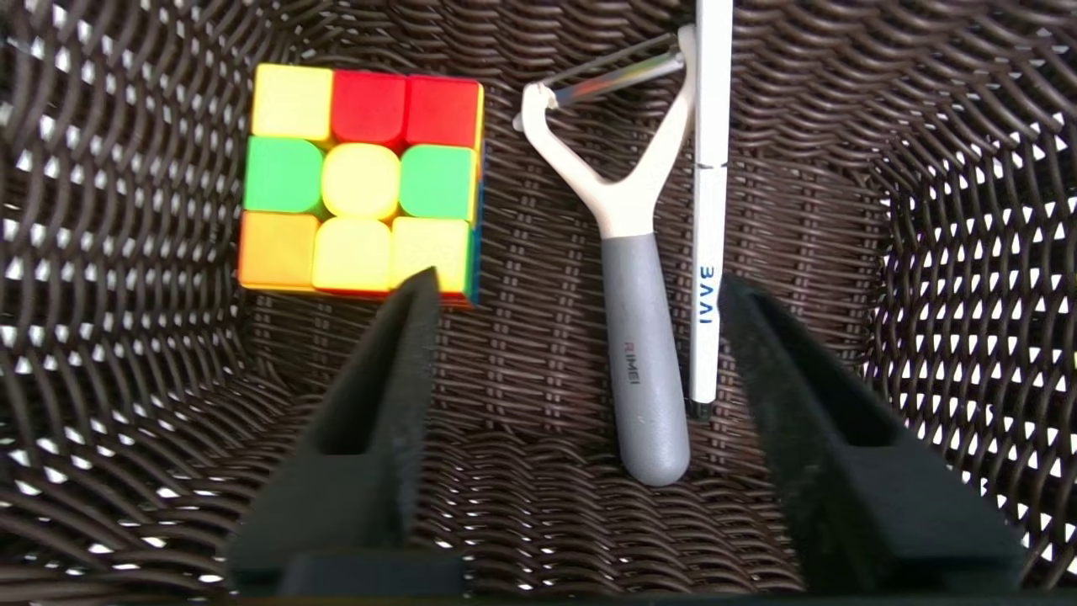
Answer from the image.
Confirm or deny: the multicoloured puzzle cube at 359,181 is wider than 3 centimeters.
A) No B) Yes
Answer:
B
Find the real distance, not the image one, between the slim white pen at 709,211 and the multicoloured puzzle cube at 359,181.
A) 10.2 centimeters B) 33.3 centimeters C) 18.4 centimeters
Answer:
A
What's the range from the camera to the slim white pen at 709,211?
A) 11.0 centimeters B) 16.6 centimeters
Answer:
B
